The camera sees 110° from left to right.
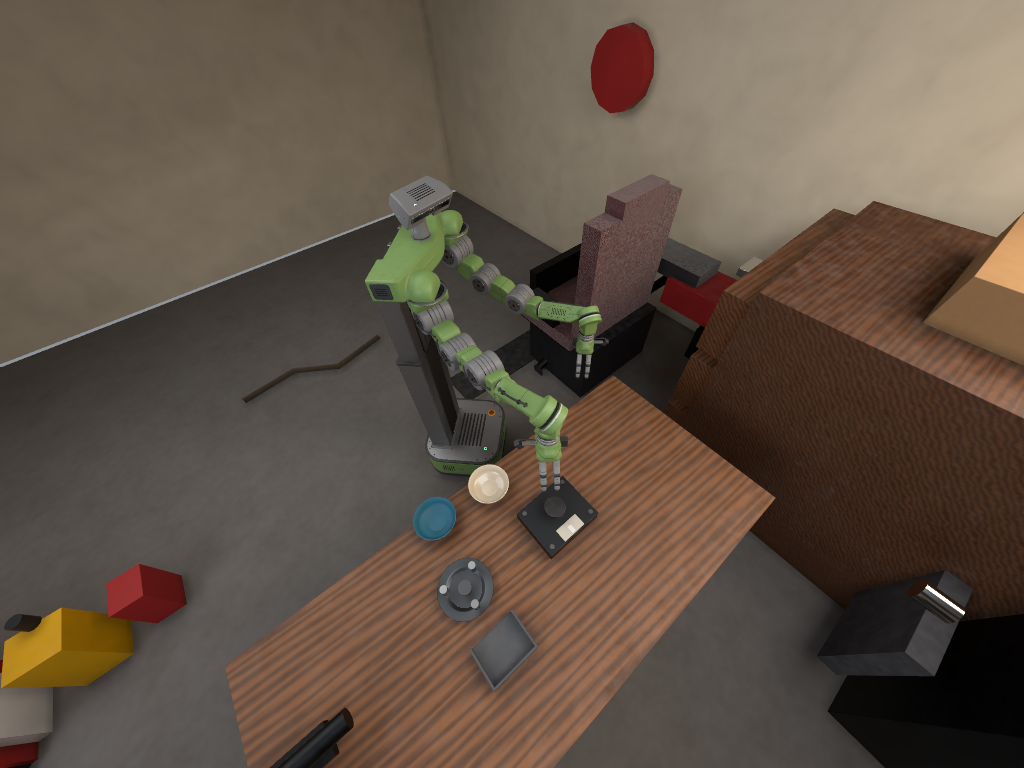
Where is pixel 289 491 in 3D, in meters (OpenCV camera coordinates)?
(-1.416, 0.684, 2.310)

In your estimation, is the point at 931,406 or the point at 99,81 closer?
the point at 931,406

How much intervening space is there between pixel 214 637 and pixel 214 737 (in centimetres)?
41.1

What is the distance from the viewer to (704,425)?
74.21 inches

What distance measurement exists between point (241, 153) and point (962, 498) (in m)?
5.130

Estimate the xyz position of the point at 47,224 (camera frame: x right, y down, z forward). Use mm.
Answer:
(-3673, -1261, 2871)

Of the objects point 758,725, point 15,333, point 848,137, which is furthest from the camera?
point 15,333

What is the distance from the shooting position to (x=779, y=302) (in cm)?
128.4

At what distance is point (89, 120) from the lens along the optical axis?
2.704 m

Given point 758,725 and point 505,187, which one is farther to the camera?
point 505,187

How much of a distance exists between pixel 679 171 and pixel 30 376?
539.6cm

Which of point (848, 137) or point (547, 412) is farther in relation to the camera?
point (848, 137)

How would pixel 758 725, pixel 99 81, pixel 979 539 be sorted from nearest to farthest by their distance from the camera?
pixel 979 539, pixel 758 725, pixel 99 81

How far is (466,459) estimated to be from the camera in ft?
6.943

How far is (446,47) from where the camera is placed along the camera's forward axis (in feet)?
11.737

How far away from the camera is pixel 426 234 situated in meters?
1.220

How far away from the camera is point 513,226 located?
4215 millimetres

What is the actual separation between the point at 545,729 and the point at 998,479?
1.481 m

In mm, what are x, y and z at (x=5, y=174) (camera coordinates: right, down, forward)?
(-3647, -1508, 2614)

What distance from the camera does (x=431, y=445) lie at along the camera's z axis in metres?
2.175

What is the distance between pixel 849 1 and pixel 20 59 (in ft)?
15.646

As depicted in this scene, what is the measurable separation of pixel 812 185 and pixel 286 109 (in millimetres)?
4216

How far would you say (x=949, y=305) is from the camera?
1116mm
